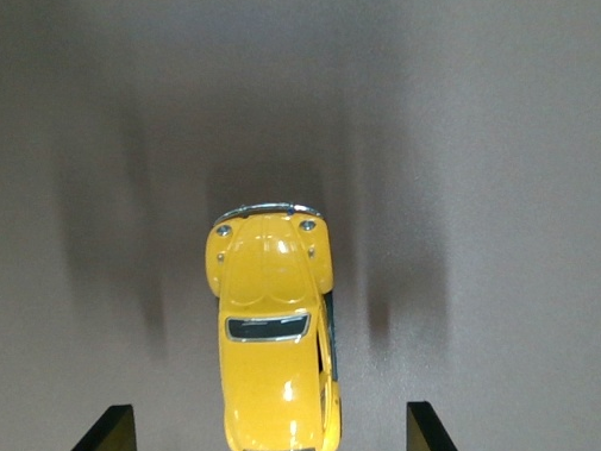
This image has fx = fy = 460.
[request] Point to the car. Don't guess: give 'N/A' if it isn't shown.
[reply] [274, 346]
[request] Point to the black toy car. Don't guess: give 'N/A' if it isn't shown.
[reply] N/A
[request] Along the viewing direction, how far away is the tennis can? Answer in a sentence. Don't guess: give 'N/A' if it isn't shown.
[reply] N/A
